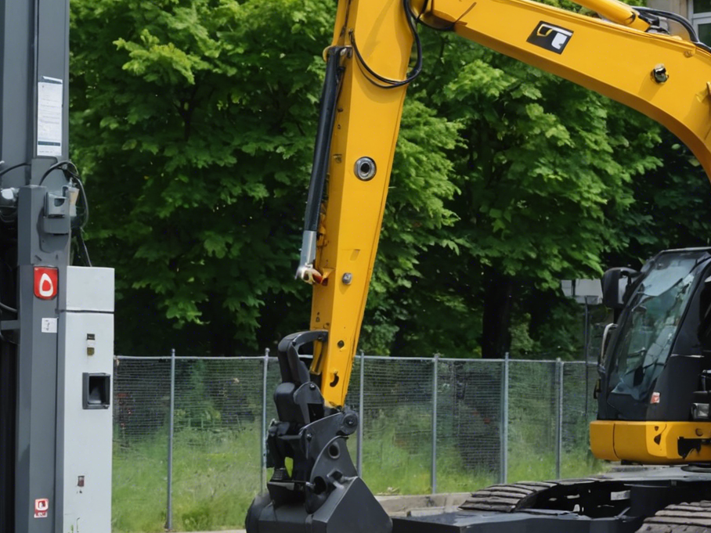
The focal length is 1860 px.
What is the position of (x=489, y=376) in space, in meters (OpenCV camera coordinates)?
(1.93, 1.59, 26.77)

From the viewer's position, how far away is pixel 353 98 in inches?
469

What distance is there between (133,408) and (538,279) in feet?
39.7

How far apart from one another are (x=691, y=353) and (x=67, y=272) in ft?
14.3

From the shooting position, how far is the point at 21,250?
1268 centimetres

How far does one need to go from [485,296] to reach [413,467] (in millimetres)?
9124

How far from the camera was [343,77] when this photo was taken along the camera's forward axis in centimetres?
1194

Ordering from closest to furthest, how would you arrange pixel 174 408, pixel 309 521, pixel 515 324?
pixel 309 521
pixel 174 408
pixel 515 324

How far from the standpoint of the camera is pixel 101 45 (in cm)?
2859

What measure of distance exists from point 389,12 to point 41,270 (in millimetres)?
2925

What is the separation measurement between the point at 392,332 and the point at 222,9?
9.88 meters

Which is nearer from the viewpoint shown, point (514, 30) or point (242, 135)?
point (514, 30)

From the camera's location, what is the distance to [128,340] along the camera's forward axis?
98.6 ft

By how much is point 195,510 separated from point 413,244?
340 inches

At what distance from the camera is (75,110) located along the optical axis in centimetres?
2919

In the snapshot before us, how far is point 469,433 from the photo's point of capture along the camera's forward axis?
26.4 metres

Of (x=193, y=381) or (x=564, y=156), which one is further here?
(x=564, y=156)

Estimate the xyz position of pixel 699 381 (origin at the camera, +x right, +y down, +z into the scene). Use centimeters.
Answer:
(243, 81, 1299)

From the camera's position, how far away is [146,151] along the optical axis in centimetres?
2812

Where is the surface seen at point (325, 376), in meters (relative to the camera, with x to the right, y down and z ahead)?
(-0.19, 0.69, 11.57)

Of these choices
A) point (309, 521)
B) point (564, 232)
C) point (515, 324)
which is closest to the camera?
point (309, 521)

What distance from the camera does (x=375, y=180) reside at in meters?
11.9

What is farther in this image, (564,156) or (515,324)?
(515,324)
